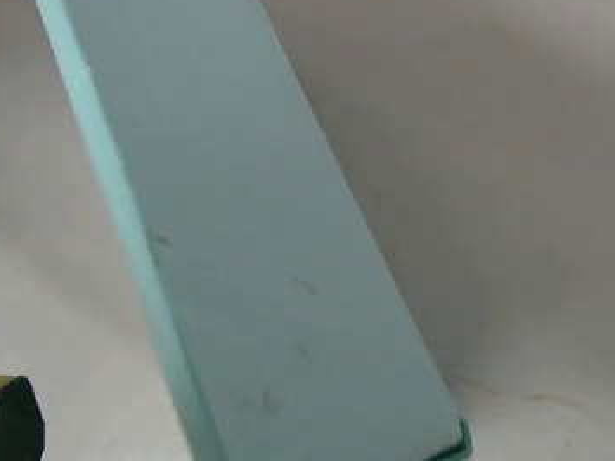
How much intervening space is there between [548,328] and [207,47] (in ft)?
0.42

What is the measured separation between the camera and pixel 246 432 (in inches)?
3.90

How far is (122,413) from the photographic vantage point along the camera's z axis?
0.25 metres

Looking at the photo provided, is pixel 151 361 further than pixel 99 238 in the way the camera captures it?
No

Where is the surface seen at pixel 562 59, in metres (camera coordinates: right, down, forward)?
(0.082, -0.055, 0.210)

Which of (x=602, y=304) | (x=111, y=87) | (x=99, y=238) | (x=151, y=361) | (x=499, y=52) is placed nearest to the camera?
(x=111, y=87)

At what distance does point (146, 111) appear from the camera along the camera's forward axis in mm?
116

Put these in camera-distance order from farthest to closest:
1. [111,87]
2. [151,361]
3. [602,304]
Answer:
[151,361], [602,304], [111,87]

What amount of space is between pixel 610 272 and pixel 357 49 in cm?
11.5

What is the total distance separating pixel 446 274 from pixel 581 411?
5.5 cm

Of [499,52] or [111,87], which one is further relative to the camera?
[499,52]

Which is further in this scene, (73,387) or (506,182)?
(73,387)

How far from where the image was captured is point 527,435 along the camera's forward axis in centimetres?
19.3

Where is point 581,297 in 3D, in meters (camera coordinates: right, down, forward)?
(0.080, 0.019, 0.194)

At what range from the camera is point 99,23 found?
120 mm

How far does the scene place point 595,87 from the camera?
0.671ft

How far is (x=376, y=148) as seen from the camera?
0.23 metres

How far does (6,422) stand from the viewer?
93 millimetres

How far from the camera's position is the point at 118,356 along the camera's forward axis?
0.828 ft

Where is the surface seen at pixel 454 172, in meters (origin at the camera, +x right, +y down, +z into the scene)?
(0.048, -0.019, 0.217)

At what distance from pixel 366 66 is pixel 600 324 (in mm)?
116

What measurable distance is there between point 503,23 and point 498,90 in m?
0.03

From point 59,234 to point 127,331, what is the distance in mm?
52
